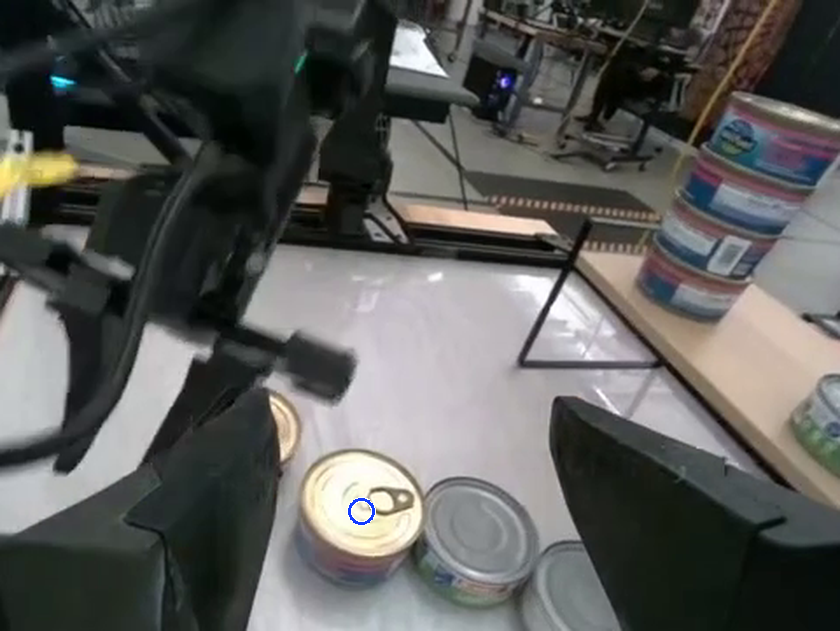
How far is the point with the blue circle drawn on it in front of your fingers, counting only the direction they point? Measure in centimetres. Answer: Around 20.9 cm
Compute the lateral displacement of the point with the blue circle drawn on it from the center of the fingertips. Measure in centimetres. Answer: Left 1.6 cm
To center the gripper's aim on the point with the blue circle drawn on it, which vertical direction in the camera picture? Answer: Down
